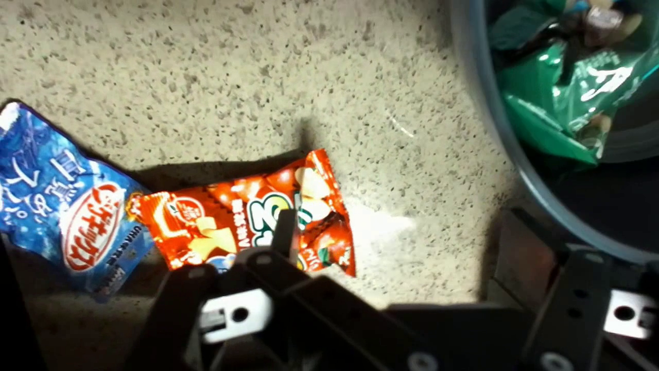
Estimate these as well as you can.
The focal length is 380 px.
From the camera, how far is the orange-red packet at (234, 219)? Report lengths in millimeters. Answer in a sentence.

The camera sees the orange-red packet at (234, 219) at a depth of 255 mm.

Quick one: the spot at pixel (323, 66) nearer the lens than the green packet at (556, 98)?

No.

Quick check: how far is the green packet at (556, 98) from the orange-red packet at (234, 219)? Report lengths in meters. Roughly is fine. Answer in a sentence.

The distance from the green packet at (556, 98) to the orange-red packet at (234, 219) is 0.20 m.

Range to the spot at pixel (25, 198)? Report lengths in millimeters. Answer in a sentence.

From where the picture was taken, the spot at pixel (25, 198) is about 236 mm away.

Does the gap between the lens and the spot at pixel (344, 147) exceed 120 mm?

Yes.

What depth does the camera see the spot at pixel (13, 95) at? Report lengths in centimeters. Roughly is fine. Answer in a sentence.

The distance between the lens and the spot at pixel (13, 95) is 23 cm.

